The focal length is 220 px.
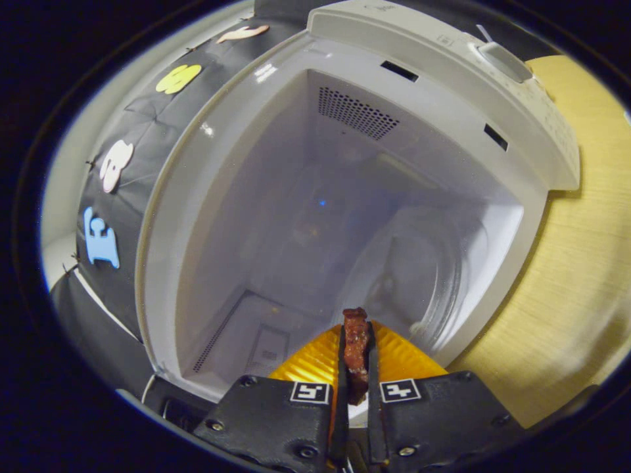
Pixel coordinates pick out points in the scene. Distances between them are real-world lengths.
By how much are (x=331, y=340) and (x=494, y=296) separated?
0.129 metres

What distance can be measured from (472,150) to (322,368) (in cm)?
16.9

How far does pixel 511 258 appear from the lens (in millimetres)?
106

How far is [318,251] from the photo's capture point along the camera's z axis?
0.367 meters

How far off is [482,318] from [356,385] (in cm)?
12.2

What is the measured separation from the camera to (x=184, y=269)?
0.095m

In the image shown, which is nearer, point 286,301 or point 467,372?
point 467,372

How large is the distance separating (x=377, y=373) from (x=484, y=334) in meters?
0.130

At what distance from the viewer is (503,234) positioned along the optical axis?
11.3cm

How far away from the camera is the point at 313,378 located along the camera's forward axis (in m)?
0.071

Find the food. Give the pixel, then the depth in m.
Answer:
[356,355], 0.088 m

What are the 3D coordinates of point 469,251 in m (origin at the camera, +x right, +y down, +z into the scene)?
(0.128, 0.014, 0.140)

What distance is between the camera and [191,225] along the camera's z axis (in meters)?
0.084

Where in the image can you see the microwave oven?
[346, 196]

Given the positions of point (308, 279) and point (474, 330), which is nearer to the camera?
point (474, 330)

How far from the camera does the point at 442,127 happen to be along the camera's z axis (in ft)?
0.318

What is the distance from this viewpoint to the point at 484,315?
0.113m

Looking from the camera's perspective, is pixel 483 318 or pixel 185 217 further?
pixel 483 318

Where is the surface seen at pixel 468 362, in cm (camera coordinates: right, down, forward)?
(12.6, 12.6, 11.2)
